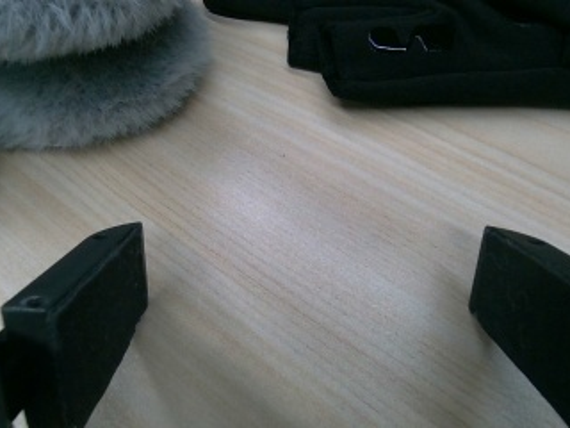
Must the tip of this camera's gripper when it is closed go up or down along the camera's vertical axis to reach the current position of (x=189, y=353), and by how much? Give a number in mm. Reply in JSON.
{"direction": "down", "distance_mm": 28}

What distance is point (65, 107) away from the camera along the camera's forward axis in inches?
4.46

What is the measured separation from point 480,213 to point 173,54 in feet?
0.354

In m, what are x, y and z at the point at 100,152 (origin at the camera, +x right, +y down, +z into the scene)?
(-0.060, -0.020, 0.123)

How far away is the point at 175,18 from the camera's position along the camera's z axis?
0.131m

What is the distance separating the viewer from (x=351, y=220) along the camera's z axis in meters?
0.113

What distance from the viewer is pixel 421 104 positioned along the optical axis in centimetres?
13.5

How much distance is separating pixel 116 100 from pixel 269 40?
0.066m

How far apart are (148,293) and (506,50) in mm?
135

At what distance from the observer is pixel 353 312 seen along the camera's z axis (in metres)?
0.101

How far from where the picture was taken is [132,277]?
0.247 feet

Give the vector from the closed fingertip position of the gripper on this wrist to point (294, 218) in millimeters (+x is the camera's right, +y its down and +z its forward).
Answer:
(-2, -5, 1)

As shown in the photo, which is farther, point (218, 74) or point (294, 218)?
point (218, 74)

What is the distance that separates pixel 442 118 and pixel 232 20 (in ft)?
0.296

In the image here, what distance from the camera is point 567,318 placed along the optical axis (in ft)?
0.213

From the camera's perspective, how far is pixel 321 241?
11.0 cm

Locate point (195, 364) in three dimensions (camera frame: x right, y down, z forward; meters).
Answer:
(-0.022, 0.037, 0.094)

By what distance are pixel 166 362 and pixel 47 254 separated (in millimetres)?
47

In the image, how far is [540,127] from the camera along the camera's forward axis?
0.132 m

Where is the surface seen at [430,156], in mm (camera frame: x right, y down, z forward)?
(46, -18, 125)

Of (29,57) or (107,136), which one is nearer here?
(29,57)

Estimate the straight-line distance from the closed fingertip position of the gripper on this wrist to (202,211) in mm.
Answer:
30

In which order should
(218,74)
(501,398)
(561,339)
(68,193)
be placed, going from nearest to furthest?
(561,339) → (501,398) → (68,193) → (218,74)

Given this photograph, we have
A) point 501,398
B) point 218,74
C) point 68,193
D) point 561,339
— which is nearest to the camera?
point 561,339

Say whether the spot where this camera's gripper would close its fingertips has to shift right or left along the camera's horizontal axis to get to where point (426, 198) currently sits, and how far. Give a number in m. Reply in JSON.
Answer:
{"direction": "right", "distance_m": 0.038}

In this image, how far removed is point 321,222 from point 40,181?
88 millimetres

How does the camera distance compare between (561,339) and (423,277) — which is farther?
(423,277)
